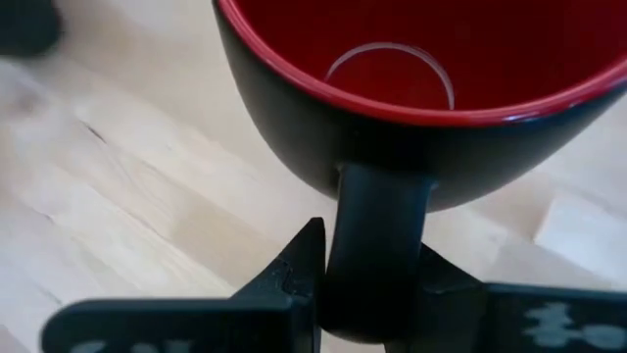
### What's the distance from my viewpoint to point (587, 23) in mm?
The camera is 99 millimeters from point (587, 23).

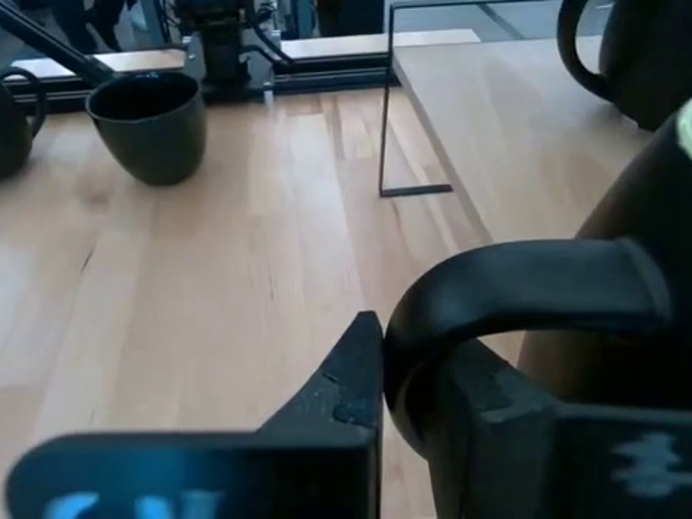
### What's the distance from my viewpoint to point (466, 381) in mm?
The camera is 73 millimeters from point (466, 381).

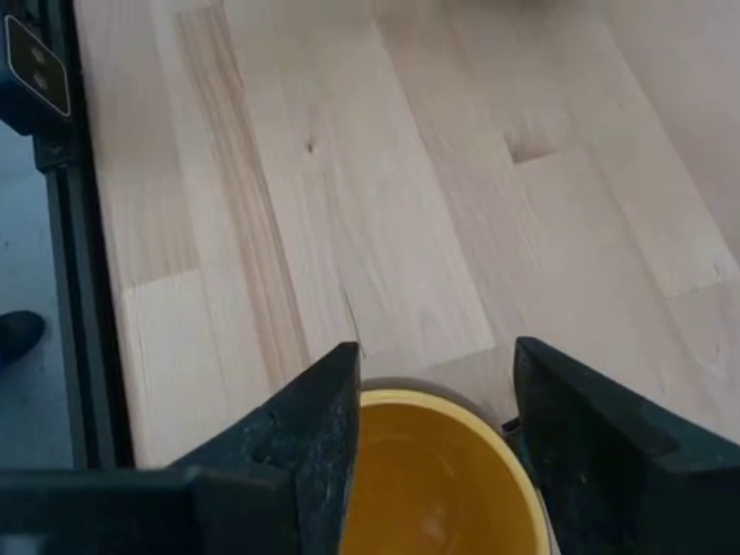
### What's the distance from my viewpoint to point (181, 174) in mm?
The camera is 296 millimeters from point (181, 174).

